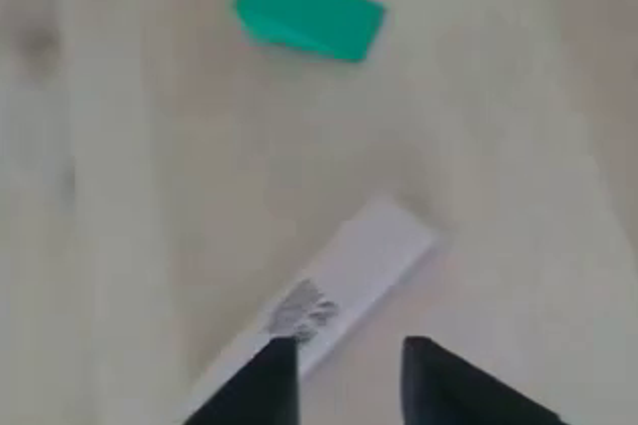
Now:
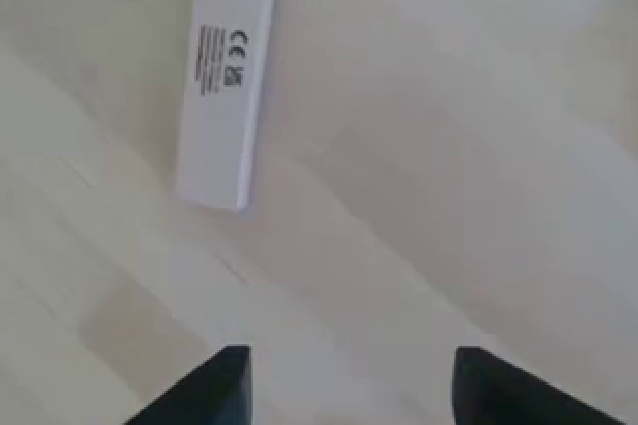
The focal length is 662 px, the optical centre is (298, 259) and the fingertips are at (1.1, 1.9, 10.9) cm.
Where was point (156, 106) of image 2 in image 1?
[227, 312]
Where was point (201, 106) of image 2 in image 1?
[257, 339]
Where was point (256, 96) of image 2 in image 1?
[314, 361]
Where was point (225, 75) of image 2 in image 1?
[296, 330]
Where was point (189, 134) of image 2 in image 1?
[231, 354]
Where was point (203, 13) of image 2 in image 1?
[316, 270]
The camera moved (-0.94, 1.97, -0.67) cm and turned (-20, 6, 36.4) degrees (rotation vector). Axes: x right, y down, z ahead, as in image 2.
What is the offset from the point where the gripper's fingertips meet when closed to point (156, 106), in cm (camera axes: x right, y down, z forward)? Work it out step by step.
In image 1: (227, 312)
Lens distortion: small
Corrected for the turn = (227, 312) rotated by (20, -6, -36.4) degrees = (132, 147)
Parallax in y = 147 - 106 = 41 px
Pixels from centre = 147 - 259 = -112 px
Depth = (focal length × move down - pixels from centre × move ahead) / parallax = (662 × 1.97 - (-112) × (-0.67)) / 41 = (1304.14 - 75.04) / 41 = 1229.1 / 41 = 30.0 cm
Right of the camera = (x - centre x) × depth / focal length = (156 - 298) × 30.0 / 662 = -6.4 cm
Down from the camera = (y - centre y) × depth / focal length = (106 - 259) × 30.0 / 662 = -6.9 cm
Offset = (right, down, depth) - fingertips = (-6.4, -6.9, 30.0) - (1.1, 1.9, 10.9) = (-7.5, -8.8, 19.1) cm
Would closing now pinch that exact spot? no
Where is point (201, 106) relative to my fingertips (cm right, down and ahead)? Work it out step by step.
In image 1: (257, 339)
Lens distortion: small
Corrected for the turn = (257, 339) rotated by (20, -6, -36.4) degrees = (174, 151)
Parallax in y = 151 - 106 = 45 px
Pixels from centre = 151 - 259 = -108 px
Depth = (focal length × move down - pixels from centre × move ahead) / parallax = (662 × 1.97 - (-108) × (-0.67)) / 45 = (1304.14 - 72.36) / 45 = 1231.78 / 45 = 27.4 cm
Right of the camera = (x - centre x) × depth / focal length = (201 - 298) × 27.4 / 662 = -4.0 cm
Down from the camera = (y - centre y) × depth / focal length = (106 - 259) × 27.4 / 662 = -6.3 cm
Offset = (right, down, depth) - fingertips = (-4.0, -6.3, 27.4) - (1.1, 1.9, 10.9) = (-5.1, -8.2, 16.5) cm
Would closing now pinch that exact spot? no
